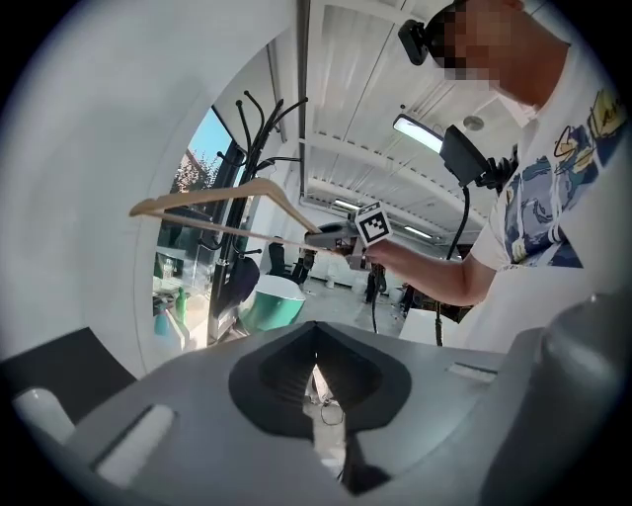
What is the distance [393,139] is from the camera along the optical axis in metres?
1.687

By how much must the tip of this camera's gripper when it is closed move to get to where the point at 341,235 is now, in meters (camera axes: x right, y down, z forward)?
(0.046, -0.087, 0.216)

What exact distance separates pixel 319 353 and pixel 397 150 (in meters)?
2.682

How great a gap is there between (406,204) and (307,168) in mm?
2562

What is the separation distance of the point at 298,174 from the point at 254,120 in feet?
8.681

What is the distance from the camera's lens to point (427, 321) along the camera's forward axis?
1.725 metres

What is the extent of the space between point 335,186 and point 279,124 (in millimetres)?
2319

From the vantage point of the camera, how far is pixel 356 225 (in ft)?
0.953

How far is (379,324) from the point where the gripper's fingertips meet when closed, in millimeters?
3034

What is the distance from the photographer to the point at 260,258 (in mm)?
2046

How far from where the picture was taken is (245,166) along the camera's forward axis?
0.496 m

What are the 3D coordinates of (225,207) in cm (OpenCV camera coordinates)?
(-80.0, -38.8, 117.1)

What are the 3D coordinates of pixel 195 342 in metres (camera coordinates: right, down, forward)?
(-0.785, 0.592, 0.718)

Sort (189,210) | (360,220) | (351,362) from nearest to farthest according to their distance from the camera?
(351,362) < (360,220) < (189,210)

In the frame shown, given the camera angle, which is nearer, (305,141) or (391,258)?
(391,258)

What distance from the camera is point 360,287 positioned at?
4376mm

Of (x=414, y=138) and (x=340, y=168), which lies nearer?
(x=414, y=138)

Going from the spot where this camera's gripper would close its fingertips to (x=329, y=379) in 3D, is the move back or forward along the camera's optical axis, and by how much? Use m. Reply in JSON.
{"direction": "back", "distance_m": 0.025}

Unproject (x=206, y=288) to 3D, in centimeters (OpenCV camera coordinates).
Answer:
(-101.5, 34.4, 118.3)

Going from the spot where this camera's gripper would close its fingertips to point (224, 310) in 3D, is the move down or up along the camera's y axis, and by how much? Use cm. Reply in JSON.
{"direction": "down", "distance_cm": 17.9}

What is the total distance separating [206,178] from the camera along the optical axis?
3.109 ft

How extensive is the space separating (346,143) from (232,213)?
7.829 feet

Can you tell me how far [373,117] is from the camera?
4.686 ft

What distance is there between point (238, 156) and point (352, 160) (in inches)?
82.28

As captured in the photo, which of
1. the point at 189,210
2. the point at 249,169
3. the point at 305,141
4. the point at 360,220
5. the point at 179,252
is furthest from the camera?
the point at 305,141

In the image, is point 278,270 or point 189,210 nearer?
point 189,210

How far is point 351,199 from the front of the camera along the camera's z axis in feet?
12.877
